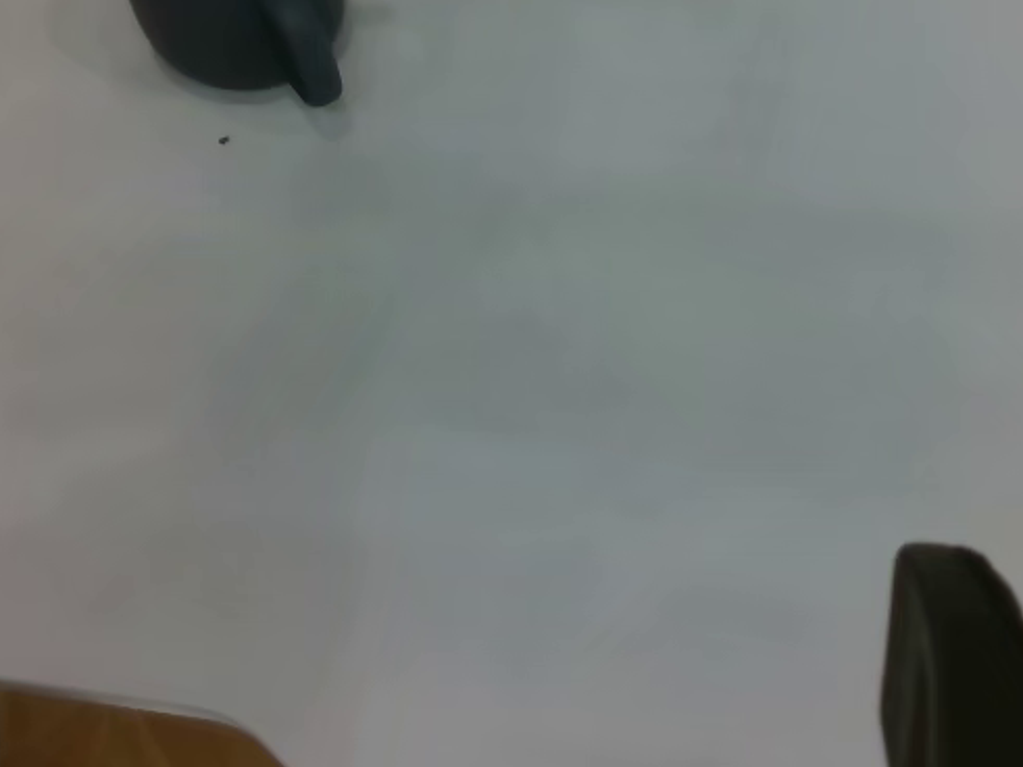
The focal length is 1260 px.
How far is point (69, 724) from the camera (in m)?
0.45
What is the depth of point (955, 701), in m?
0.09
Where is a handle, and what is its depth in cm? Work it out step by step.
Position in the image: (305, 44)
Edges: (273, 44), (324, 25)
Span in the image = √((324 − 273)² + (44 − 25)²) = 54 px
Physical span ≈ 2.4 cm
Depth = focal length × physical span / span in the image = 1260 × 2.4 / 54 = 56.0 cm
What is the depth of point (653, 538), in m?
0.49
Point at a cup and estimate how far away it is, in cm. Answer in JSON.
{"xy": [244, 15], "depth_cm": 53.9}
